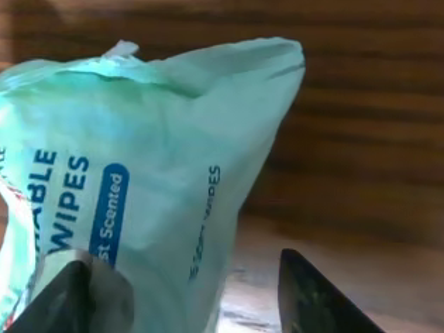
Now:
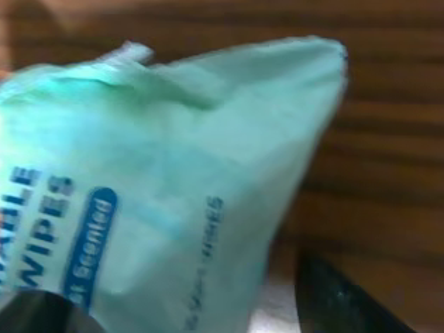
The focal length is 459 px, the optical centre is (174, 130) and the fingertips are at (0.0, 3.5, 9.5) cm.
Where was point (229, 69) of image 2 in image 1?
[210, 63]
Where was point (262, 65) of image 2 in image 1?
[237, 59]
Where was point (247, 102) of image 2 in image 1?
[227, 90]
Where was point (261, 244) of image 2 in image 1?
[236, 209]
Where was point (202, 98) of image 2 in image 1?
[189, 87]
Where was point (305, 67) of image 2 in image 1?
[271, 60]
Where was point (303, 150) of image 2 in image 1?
[275, 128]
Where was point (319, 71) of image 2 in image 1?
[282, 64]
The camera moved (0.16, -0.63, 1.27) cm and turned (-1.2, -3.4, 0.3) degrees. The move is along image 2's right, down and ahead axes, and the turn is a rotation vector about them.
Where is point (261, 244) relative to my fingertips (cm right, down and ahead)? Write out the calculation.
Same point in image 1: (236, 209)
Lens distortion: small
With the camera's turn undone = (236, 209) rotated by (1.2, 3.4, -0.3) degrees = (264, 199)
Disparity in y = 199 - 244 = -45 px
Pixels from centre = 199 - 130 = 69 px
Depth = (focal length * move down - pixels from centre * move ahead) / disparity = (459 * (-0.63) - 69 * 1.27) / (-45) = (-289.17 - 87.63) / (-45) = -376.8 / (-45) = 8.4 cm
Right of the camera = (x - centre x) * depth / focal length = (261 - 174) * 8.4 / 459 = 1.6 cm
Down from the camera = (y - centre y) * depth / focal length = (244 - 130) * 8.4 / 459 = 2.1 cm
From the fingertips = (right, down, depth) - fingertips = (1.6, 2.1, 8.4) - (0.0, 3.5, 9.5) = (1.6, -1.4, -1.1) cm
Is that point where the fingertips would close? maybe
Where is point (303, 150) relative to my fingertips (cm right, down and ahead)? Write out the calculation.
Same point in image 1: (275, 128)
Lens distortion: small
With the camera's turn undone = (275, 128) rotated by (1.2, 3.4, -0.3) degrees = (304, 118)
Disparity in y = 118 - 150 = -32 px
Pixels from centre = 118 - 130 = -12 px
Depth = (focal length * move down - pixels from centre * move ahead) / disparity = (459 * (-0.63) - (-12) * 1.27) / (-32) = (-289.17 - (-15.24)) / (-32) = -273.93 / (-32) = 8.6 cm
Right of the camera = (x - centre x) * depth / focal length = (303 - 174) * 8.6 / 459 = 2.4 cm
Down from the camera = (y - centre y) * depth / focal length = (150 - 130) * 8.6 / 459 = 0.4 cm
From the fingertips = (right, down, depth) - fingertips = (2.4, 0.4, 8.6) - (0.0, 3.5, 9.5) = (2.4, -3.1, -0.9) cm
Is that point where the fingertips would close? no
